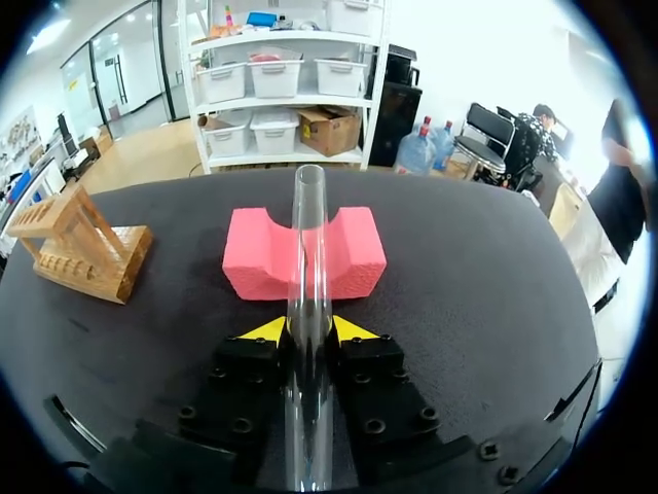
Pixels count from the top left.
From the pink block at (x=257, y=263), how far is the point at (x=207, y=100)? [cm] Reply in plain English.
Measured point to point, the pink block at (x=257, y=263) and the point at (x=207, y=100) are 137.3 centimeters apart.
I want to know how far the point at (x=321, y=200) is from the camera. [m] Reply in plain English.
Looking through the camera, the point at (x=321, y=200) is about 0.126 meters away.
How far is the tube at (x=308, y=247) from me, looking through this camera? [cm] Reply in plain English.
Relative to the camera, the tube at (x=308, y=247) sits at a depth of 11.2 centimeters.
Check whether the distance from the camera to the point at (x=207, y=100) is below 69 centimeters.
no
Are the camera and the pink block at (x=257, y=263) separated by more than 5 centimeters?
yes
